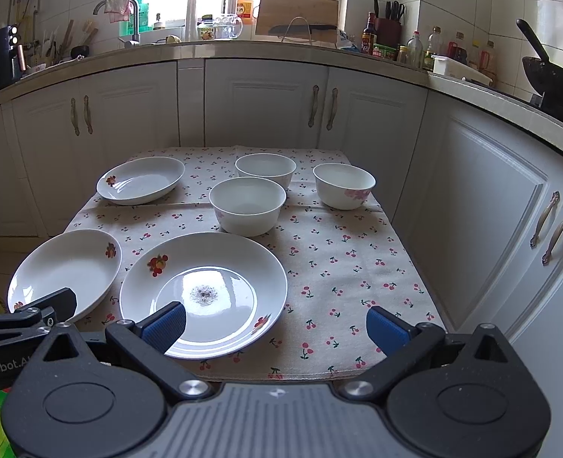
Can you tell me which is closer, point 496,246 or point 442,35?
point 496,246

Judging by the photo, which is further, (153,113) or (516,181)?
(153,113)

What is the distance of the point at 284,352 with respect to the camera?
25.4 cm

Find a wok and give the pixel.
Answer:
(551, 80)

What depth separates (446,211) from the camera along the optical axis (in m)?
0.78

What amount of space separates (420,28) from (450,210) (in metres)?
0.81

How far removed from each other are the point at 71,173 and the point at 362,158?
1.12 meters

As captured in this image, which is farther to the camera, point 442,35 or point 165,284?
point 442,35

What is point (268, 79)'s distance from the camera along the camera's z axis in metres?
0.78

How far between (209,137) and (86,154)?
1.596ft

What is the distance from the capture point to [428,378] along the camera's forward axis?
5.3cm

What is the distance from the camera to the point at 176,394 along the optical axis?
0.05 metres

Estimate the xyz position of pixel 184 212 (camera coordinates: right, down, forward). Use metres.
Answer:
(-0.160, -0.029, 0.447)

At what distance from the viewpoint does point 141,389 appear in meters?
0.05

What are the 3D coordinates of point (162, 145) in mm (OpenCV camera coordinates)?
(-405, -288, 868)

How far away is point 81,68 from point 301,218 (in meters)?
0.85

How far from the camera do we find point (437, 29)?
83.3 centimetres

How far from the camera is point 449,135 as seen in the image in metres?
0.74
